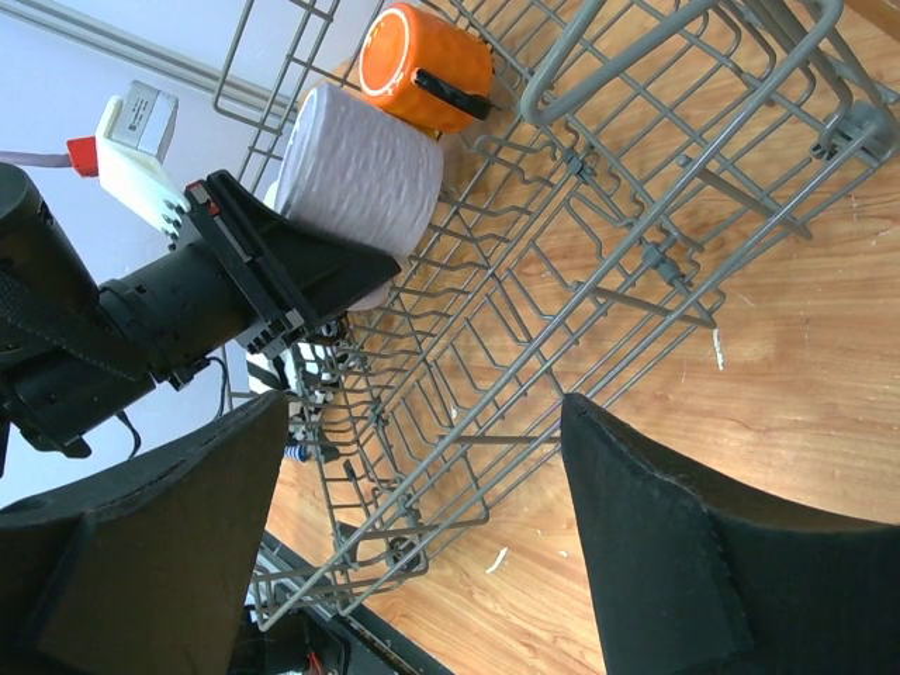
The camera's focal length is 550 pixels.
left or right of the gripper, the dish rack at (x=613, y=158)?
right
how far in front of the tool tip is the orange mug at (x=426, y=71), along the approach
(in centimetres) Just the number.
36.1
